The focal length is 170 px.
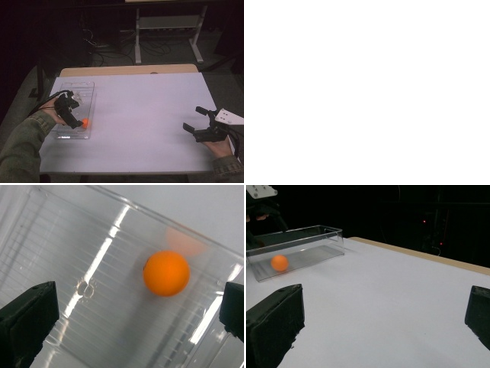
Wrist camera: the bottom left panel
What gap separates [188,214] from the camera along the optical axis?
172 mm

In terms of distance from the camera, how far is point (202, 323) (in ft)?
0.548

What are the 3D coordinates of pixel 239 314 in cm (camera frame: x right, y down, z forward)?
(5.5, 1.8, 7.6)

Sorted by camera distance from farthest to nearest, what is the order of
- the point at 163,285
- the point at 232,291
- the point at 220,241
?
the point at 220,241 > the point at 163,285 > the point at 232,291

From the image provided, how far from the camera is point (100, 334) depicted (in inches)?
7.36

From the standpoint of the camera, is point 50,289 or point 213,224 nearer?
point 50,289

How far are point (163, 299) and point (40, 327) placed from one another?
130 millimetres

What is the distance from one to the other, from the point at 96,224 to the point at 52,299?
0.424 feet

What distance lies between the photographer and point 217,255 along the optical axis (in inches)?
6.54

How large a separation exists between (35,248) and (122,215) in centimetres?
11.4

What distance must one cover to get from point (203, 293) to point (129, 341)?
94mm

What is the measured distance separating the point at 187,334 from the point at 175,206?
0.444ft

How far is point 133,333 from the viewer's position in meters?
0.180

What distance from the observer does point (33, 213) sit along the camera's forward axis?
20.6cm

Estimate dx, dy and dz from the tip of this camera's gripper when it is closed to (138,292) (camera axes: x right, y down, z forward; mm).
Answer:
(7, 9, 66)

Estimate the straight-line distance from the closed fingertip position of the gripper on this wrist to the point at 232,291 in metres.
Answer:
0.055

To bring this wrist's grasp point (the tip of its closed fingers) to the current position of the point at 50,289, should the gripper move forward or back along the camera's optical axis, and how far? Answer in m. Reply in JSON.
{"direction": "back", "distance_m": 0.033}

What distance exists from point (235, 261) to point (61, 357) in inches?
8.57

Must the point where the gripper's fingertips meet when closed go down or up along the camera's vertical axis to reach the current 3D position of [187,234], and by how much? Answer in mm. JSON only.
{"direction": "up", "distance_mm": 52}

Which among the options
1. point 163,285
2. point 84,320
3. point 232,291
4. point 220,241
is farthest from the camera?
point 84,320

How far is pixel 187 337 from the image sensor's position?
0.556 ft

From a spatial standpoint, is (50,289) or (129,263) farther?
(129,263)

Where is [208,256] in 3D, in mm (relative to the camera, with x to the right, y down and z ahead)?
(89, -20, 168)

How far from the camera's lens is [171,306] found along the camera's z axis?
0.173 metres

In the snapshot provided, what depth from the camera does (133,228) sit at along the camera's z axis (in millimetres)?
182

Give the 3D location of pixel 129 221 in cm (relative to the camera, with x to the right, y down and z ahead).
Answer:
(0.8, -6.1, 18.3)
